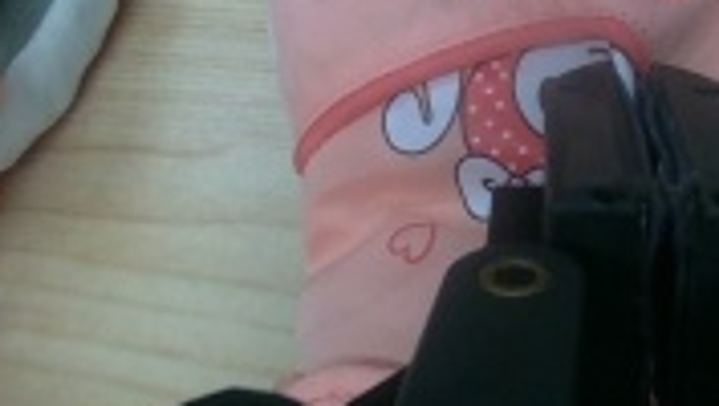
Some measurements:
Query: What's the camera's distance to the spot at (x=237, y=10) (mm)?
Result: 211
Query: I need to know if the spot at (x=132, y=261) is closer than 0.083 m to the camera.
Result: nope
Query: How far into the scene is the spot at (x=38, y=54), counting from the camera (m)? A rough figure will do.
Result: 0.19
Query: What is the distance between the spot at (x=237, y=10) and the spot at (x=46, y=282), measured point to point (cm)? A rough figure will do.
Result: 7
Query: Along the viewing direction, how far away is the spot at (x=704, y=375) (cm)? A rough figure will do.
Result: 8
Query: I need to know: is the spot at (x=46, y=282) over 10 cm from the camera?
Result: yep
